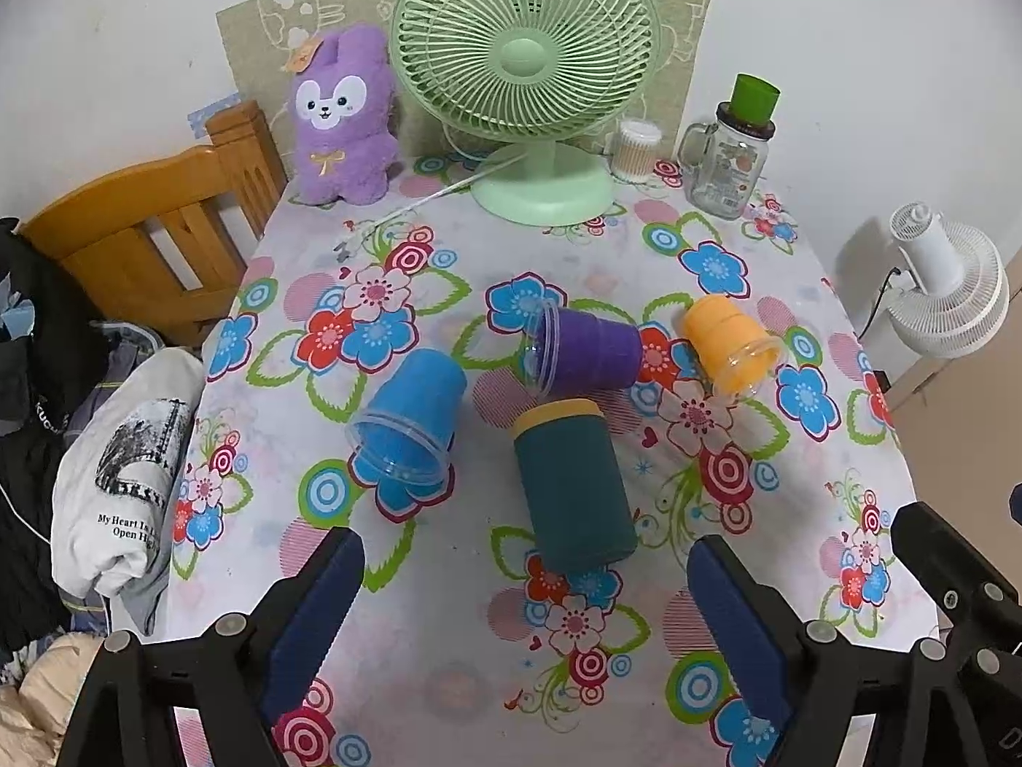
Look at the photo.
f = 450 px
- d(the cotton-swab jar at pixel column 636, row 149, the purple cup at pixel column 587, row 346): 33 centimeters
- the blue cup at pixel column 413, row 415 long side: 10 centimeters
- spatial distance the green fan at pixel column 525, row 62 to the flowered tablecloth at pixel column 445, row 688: 46 centimeters
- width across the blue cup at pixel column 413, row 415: 6 centimeters
